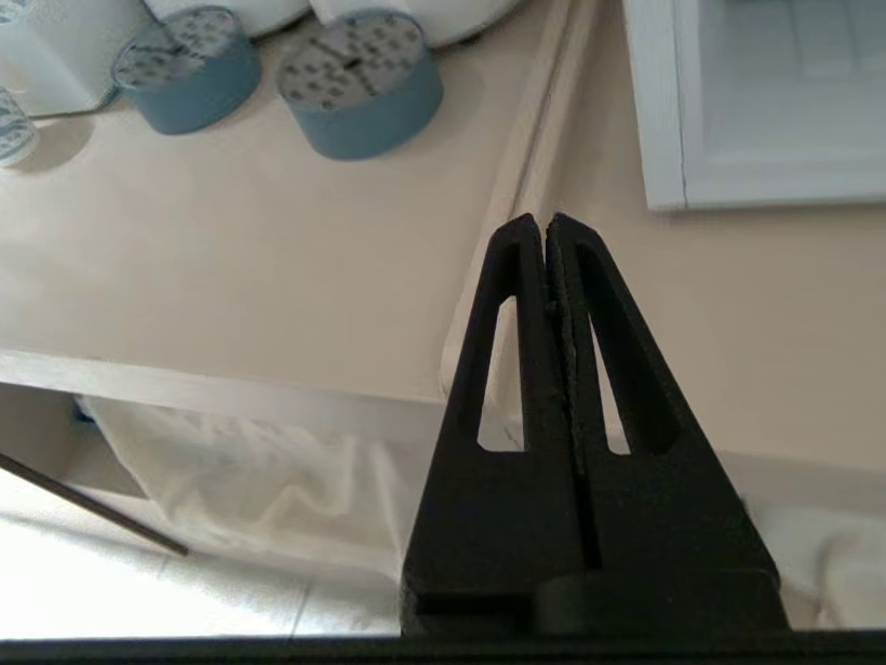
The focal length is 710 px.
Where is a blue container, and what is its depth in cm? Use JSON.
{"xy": [186, 68], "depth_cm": 59.1}
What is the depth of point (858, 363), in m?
0.347
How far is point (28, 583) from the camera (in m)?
1.405
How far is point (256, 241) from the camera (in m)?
0.511
